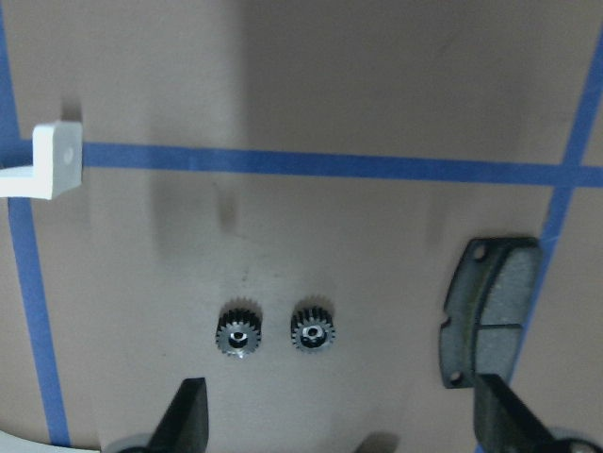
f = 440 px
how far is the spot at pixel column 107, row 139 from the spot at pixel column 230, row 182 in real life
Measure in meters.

0.052 m

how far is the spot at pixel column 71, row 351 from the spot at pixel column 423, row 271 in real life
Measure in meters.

0.177 m

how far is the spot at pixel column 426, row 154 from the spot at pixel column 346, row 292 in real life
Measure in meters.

0.076 m

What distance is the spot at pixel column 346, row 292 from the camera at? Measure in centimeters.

21.6 cm

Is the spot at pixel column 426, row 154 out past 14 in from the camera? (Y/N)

N

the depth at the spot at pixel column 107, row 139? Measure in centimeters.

17.7 cm

